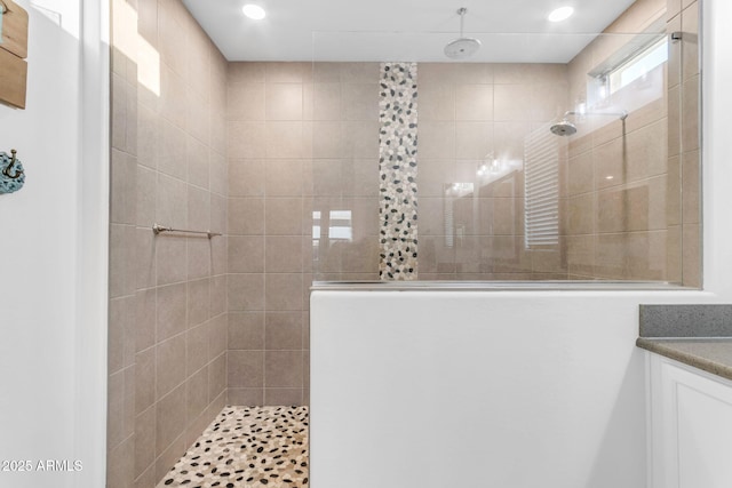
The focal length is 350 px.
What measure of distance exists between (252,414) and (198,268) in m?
1.19

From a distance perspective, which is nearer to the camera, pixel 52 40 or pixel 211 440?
pixel 52 40

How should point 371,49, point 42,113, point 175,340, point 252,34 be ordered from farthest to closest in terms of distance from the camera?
point 252,34 > point 175,340 > point 371,49 > point 42,113

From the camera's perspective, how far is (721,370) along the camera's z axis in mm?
1016

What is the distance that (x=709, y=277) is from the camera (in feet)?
4.55

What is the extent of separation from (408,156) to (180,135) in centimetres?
144

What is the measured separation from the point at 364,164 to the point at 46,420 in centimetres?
154

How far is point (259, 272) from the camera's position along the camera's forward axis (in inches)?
110

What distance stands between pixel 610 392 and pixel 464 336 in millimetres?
597

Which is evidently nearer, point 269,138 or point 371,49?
point 371,49

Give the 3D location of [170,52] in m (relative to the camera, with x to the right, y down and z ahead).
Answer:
(-1.12, -1.10, 2.03)

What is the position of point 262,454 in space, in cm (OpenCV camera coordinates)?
(-63, 127, 213)

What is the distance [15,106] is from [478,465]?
202 cm

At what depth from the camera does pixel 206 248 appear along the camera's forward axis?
245 centimetres

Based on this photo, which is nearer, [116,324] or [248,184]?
[116,324]

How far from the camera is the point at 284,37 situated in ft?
8.01

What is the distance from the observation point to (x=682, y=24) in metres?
1.44

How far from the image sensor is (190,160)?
2232 mm

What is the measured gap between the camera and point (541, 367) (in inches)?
52.9

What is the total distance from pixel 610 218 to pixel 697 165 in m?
0.35

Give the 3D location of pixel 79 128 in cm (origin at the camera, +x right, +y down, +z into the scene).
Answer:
(-114, -46, 140)

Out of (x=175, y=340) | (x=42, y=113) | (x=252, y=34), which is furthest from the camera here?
(x=252, y=34)

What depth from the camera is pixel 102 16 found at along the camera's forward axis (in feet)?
4.70
